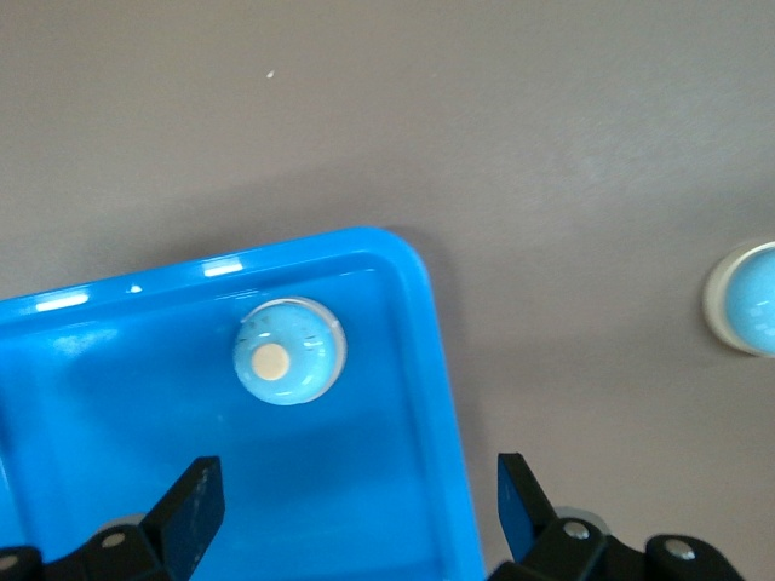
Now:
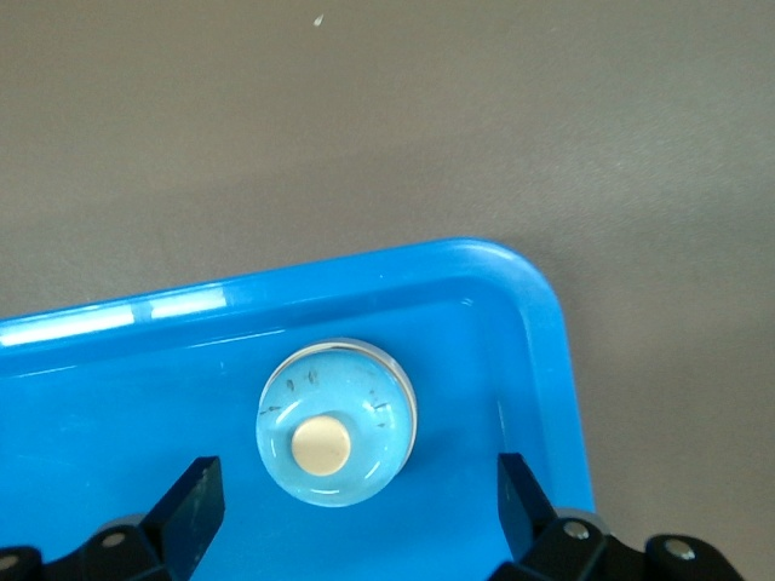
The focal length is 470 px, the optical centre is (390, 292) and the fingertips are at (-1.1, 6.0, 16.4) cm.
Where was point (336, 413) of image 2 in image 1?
[280, 342]
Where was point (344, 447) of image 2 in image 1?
[285, 362]
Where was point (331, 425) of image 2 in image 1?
[276, 349]
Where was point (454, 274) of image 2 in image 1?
[359, 251]
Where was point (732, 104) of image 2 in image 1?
[561, 127]
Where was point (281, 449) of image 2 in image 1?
[245, 364]
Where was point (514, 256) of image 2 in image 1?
[397, 239]
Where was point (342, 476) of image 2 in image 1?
[284, 381]
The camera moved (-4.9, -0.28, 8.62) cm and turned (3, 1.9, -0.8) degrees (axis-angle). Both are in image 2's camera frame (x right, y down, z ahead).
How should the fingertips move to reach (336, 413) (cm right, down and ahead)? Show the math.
Same point in image 1: (280, 342)
Lens distortion: small
Corrected for the turn = (280, 342) rotated by (-3, -1.9, 0.8) degrees = (262, 366)
Shift in x = 262 - 336 = -74 px
Pixels from centre = 262 - 390 = -128 px
Depth = (focal length × move right - pixels from centre × move ahead) / shift = (470 × (-4.9) - (-128) × 8.62) / (-74) = (-2303 - (-1103.36)) / (-74) = -1199.64 / (-74) = 16.2 cm
Right of the camera = (x - centre x) × depth / focal length = (336 - 390) × 16.2 / 470 = -1.9 cm
Down from the camera = (y - centre y) × depth / focal length = (413 - 292) × 16.2 / 470 = 4.2 cm
Offset = (right, down, depth) - fingertips = (-1.9, 4.2, 16.2) - (-1.1, 6.0, 16.4) = (-0.8, -1.8, -0.2) cm
Between the fingers? no
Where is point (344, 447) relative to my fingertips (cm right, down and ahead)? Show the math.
Same point in image 1: (285, 362)
Lens distortion: small
Corrected for the turn = (285, 362) rotated by (-3, -1.9, 0.8) degrees = (266, 386)
Shift in x = 266 - 344 = -78 px
Pixels from centre = 266 - 390 = -124 px
Depth = (focal length × move right - pixels from centre × move ahead) / shift = (470 × (-4.9) - (-124) × 8.62) / (-78) = (-2303 - (-1068.88)) / (-78) = -1234.12 / (-78) = 15.8 cm
Right of the camera = (x - centre x) × depth / focal length = (344 - 390) × 15.8 / 470 = -1.5 cm
Down from the camera = (y - centre y) × depth / focal length = (447 - 292) × 15.8 / 470 = 5.2 cm
Offset = (right, down, depth) - fingertips = (-1.5, 5.2, 15.8) - (-1.1, 6.0, 16.4) = (-0.4, -0.8, -0.6) cm
Between the fingers? yes
